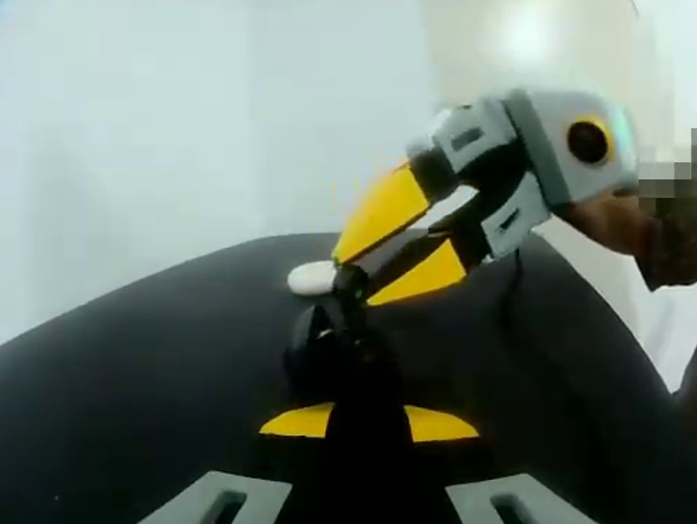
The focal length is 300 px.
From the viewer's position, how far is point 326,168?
0.706 m

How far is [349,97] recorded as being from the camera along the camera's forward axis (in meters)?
0.630

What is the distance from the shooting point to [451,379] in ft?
0.474

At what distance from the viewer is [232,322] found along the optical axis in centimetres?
25.3

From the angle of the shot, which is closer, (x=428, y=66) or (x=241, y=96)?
(x=428, y=66)

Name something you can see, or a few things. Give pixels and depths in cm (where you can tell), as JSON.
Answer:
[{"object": "white earphone", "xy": [312, 278], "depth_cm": 29.3}, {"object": "small dark charging case", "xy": [332, 343]}, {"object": "black tabletop", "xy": [118, 372], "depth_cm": 17.2}]

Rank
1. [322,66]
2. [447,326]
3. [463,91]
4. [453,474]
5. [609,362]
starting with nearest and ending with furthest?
[453,474]
[609,362]
[447,326]
[463,91]
[322,66]

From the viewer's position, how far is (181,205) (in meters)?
0.582

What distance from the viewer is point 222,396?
14.9 centimetres

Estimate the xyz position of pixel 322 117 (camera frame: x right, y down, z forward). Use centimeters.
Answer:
(-6.8, -34.9, 67.0)

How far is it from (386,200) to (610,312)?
208 millimetres

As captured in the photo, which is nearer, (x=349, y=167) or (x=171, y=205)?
(x=171, y=205)

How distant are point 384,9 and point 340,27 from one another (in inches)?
4.68

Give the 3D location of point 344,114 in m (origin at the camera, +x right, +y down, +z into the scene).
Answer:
(-0.012, -0.344, 0.647)

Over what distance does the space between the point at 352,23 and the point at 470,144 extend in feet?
2.229

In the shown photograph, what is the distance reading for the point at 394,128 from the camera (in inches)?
24.18

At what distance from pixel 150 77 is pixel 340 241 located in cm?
66.4

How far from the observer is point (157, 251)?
53.5 centimetres
